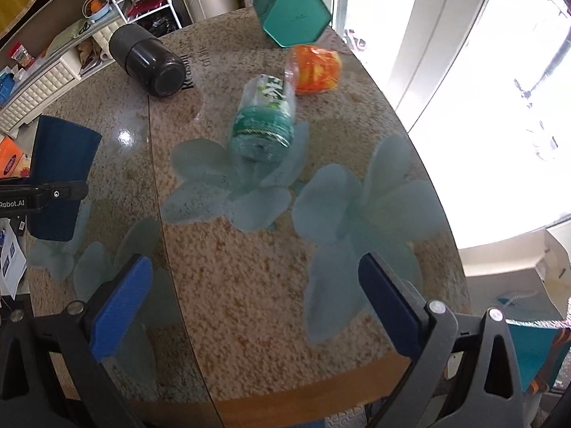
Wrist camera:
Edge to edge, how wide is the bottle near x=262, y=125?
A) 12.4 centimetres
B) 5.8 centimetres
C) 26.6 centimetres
B) 5.8 centimetres
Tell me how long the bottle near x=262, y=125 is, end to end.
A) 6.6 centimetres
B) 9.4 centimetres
B) 9.4 centimetres
